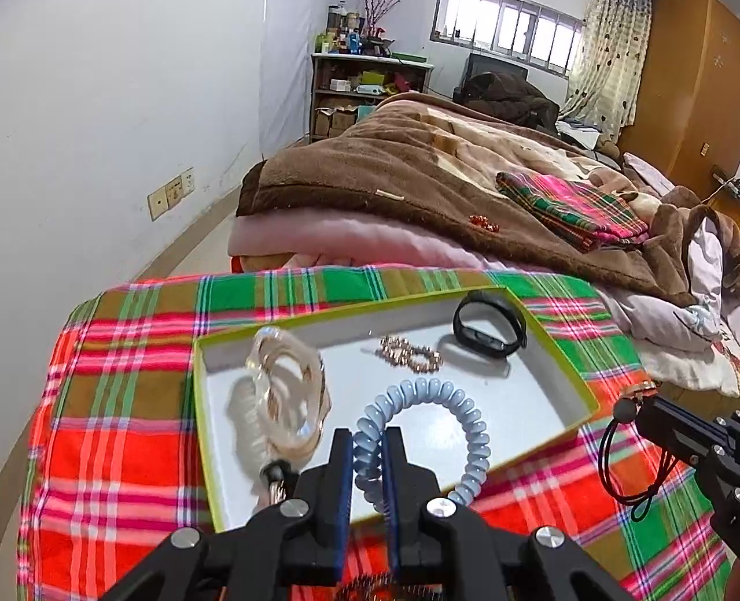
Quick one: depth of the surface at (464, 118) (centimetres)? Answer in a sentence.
Relative to the camera, the surface at (464, 118) sits at a depth of 150.3 centimetres.
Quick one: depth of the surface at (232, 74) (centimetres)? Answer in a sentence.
Relative to the camera, the surface at (232, 74) sits at a depth of 117.2 centimetres.
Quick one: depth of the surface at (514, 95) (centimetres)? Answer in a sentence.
Relative to the camera, the surface at (514, 95) sits at a depth of 186.4 centimetres.
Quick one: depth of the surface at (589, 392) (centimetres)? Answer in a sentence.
Relative to the camera, the surface at (589, 392) sits at a depth of 23.8 centimetres.
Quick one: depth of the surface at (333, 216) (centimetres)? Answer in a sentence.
Relative to the camera, the surface at (333, 216) sits at a depth of 47.4 centimetres.
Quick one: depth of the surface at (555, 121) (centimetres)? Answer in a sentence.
Relative to the camera, the surface at (555, 121) sits at a depth of 199.9 centimetres.
